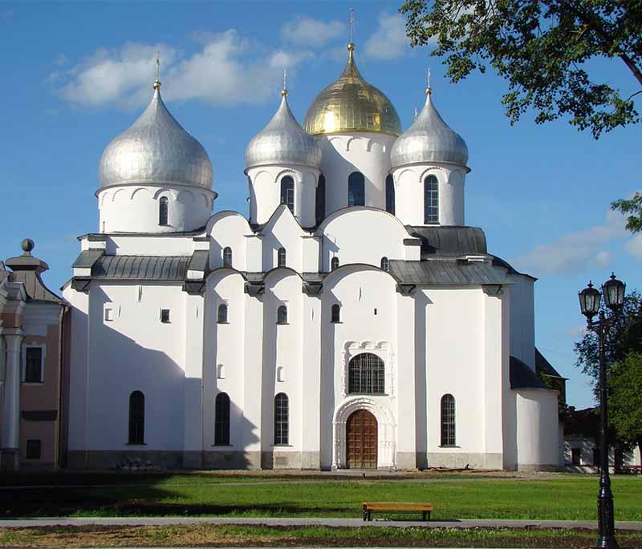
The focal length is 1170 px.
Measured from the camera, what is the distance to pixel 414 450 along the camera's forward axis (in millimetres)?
44688

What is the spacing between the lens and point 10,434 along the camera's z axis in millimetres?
41938

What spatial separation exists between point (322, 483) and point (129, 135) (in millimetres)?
20970

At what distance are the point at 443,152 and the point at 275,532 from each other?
32.4m

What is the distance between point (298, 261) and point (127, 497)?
2152 centimetres

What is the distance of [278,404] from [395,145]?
12.7m

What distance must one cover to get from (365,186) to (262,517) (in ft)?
102

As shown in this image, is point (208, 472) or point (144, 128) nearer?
point (208, 472)

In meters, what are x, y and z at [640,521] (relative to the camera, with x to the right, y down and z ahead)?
(6.13, 4.74, 22.38)

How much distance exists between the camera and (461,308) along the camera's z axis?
151ft

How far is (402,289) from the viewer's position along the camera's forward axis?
4556 cm

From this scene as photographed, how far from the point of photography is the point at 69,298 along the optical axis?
150 feet

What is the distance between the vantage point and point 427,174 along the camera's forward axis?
49875 millimetres

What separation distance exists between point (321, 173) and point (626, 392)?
1604 cm

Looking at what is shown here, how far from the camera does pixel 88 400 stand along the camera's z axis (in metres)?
45.2

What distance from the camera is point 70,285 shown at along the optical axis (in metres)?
45.8

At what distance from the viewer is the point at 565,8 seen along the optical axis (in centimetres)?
2000

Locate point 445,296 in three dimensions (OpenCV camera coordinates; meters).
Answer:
(4.92, 0.89, 45.97)

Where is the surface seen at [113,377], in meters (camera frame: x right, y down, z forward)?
(-8.08, 4.03, 45.47)
